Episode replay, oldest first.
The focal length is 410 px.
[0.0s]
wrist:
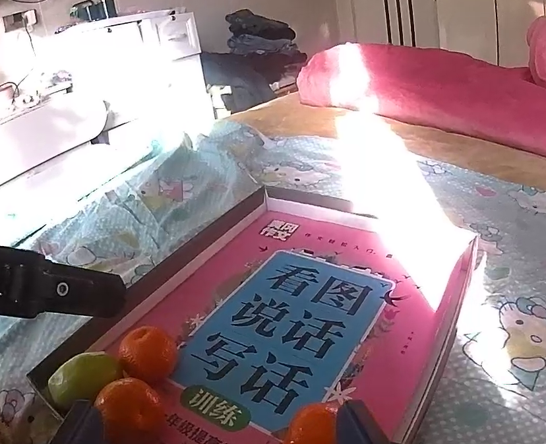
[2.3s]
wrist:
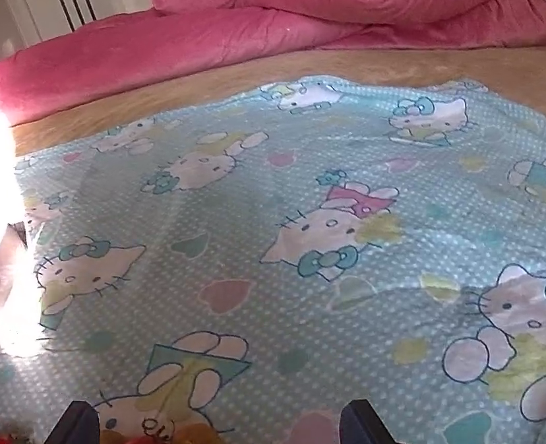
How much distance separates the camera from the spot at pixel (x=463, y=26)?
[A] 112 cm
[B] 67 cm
B
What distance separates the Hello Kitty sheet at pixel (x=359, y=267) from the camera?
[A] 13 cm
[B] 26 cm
B
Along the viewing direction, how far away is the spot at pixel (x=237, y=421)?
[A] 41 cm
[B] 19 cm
B
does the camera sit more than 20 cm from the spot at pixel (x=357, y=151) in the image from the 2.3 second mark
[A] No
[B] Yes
B
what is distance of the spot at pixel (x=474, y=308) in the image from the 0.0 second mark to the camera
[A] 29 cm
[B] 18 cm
A
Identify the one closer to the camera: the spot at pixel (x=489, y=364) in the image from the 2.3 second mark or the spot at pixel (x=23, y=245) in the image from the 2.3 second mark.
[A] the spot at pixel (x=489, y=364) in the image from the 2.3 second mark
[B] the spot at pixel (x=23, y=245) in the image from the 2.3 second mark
A
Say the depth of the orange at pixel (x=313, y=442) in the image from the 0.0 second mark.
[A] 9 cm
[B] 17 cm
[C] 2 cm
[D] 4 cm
B
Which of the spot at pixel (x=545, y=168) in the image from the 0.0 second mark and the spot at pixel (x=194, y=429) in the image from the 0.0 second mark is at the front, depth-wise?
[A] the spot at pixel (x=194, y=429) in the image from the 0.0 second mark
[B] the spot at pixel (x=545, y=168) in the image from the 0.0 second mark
A
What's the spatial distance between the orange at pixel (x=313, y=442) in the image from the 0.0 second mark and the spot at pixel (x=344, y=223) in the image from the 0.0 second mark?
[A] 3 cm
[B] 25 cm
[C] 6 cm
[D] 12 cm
B
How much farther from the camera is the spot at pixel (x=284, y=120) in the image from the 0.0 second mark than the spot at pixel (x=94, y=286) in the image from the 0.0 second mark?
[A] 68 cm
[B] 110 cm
A
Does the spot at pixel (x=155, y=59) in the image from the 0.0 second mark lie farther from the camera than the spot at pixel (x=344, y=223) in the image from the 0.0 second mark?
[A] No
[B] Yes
B
